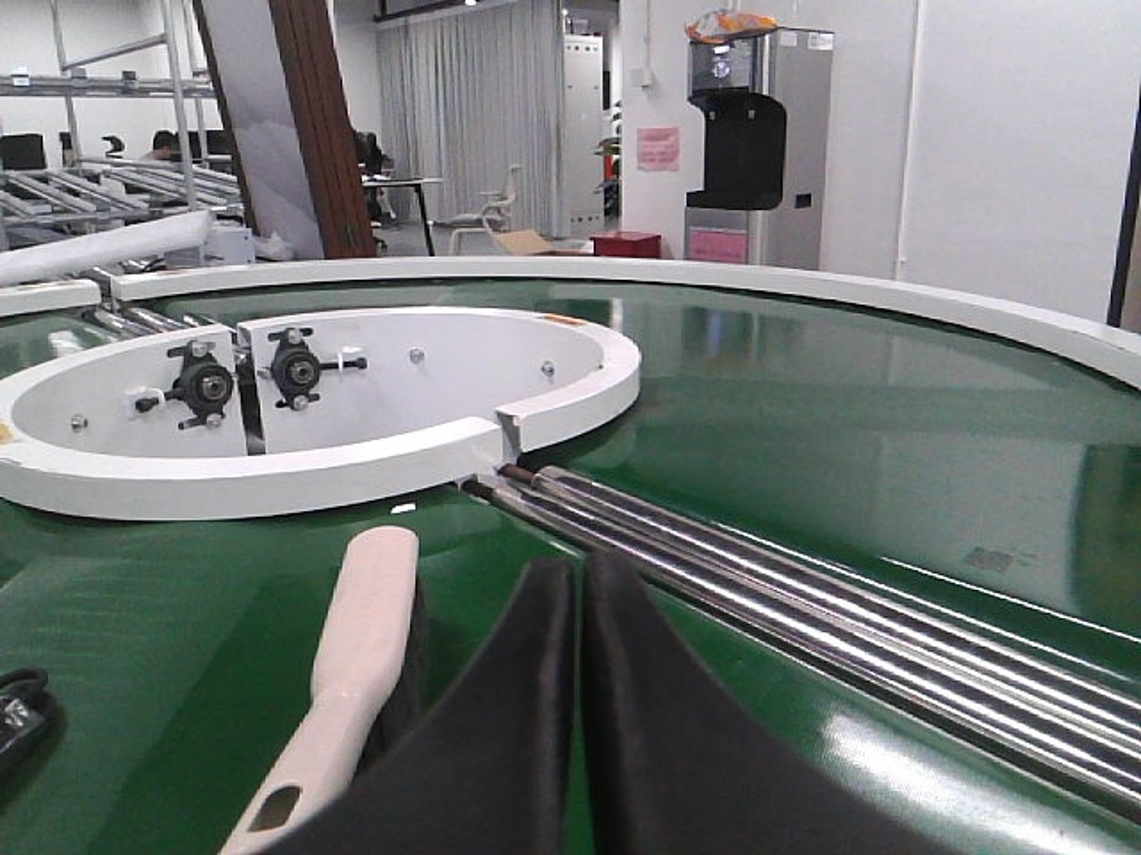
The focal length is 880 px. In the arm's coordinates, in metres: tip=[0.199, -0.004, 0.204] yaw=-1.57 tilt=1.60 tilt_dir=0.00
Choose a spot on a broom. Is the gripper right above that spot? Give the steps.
Broom: at (359, 624)
Where the gripper would land: below the picture
Error right in the picture ≈ -0.091 m
Error up in the picture ≈ 0.227 m
Picture right, in the arm's axes = (cos(yaw), sin(yaw)) = (cos(-1.57), sin(-1.57)) = (0.001, -1.000)
Picture up, in the arm's axes = (-sin(yaw), cos(yaw)) = (1.000, 0.001)
Move = error right * picture right + error up * picture up = -0.091 * (0.001, -1.000) + 0.227 * (1.000, 0.001) = (0.227, 0.091) m
Target = tip + move = (0.199, -0.004) + (0.227, 0.091) = (0.426, 0.087) m
Length of the move = sqrt(0.227^2 + 0.091^2) = 0.245 m
Lined up (within 0.02 m)? 0.245 >= 0.02, so no
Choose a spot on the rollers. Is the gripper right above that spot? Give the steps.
Rollers: at (803, 590)
Where the gripper would land: below the picture
Error right in the picture ≈ 0.138 m
Error up in the picture ≈ 0.343 m
Picture right, in the arm's axes = (cos(yaw), sin(yaw)) = (cos(-1.57), sin(-1.57)) = (0.001, -1.000)
Picture up, in the arm's axes = (-sin(yaw), cos(yaw)) = (1.000, 0.001)
Move = error right * picture right + error up * picture up = 0.138 * (0.001, -1.000) + 0.343 * (1.000, 0.001) = (0.343, -0.138) m
Target = tip + move = (0.199, -0.004) + (0.343, -0.138) = (0.542, -0.142) m
Length of the move = sqrt(0.343^2 + (-0.138)^2) = 0.370 m
Lined up (within 0.02 m)? 0.370 >= 0.02, so no
